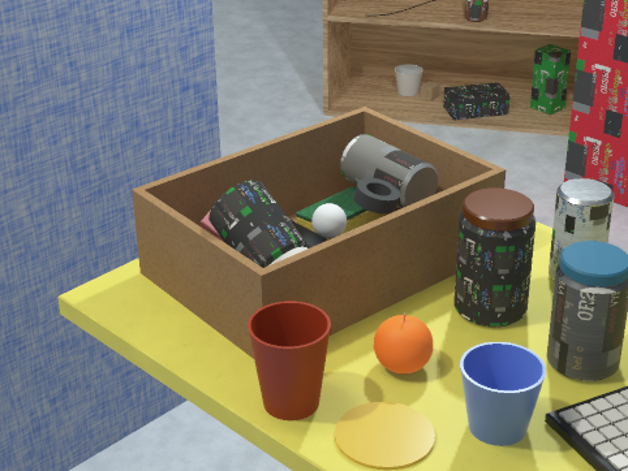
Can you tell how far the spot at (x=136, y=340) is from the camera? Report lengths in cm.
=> About 129 centimeters from the camera.
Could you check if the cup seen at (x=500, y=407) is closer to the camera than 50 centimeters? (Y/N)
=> N
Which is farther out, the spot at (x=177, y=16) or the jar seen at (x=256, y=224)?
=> the spot at (x=177, y=16)
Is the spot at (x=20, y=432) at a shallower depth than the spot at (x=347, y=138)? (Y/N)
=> N
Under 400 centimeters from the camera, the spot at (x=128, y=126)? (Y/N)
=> Y
